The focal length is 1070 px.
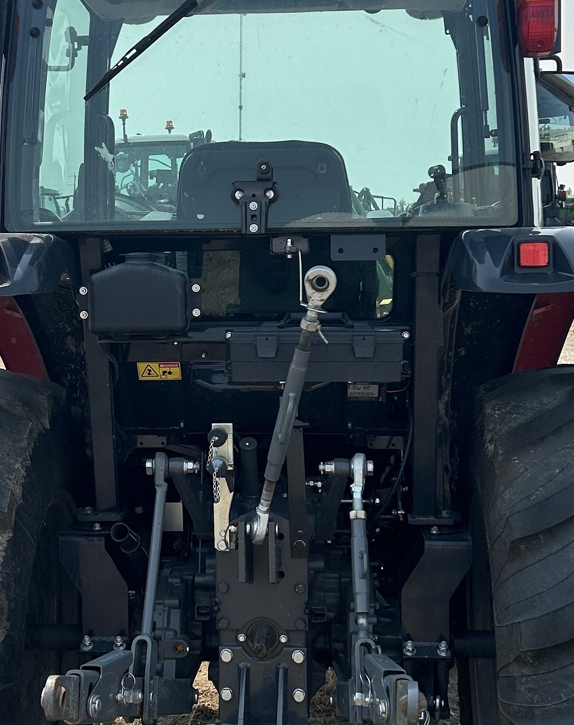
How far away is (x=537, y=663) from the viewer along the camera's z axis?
2230 mm

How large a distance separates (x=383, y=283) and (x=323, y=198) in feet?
1.09

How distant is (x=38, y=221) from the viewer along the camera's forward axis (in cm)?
286

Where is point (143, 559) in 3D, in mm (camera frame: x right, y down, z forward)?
(-413, 566, 3096)

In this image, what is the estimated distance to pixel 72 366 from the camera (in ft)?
10.1

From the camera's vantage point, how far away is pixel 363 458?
8.73 feet

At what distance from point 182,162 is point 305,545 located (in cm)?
104

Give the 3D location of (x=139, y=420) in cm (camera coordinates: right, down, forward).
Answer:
(-43, 17, 312)

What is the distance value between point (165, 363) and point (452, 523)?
2.90ft

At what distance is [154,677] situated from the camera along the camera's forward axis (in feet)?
8.65

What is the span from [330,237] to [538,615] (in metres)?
1.08

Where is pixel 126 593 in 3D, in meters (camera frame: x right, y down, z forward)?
(-0.43, 0.62, 2.88)

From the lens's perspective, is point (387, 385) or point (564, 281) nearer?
point (564, 281)

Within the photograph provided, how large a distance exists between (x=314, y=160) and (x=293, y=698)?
1.33m

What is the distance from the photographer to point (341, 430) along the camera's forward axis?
10.1ft

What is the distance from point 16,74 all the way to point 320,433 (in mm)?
1304

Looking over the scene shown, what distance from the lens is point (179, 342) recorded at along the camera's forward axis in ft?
9.32

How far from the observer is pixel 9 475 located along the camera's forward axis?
2.58 m

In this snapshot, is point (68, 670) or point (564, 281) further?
point (68, 670)

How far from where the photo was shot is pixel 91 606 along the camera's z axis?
2.91m
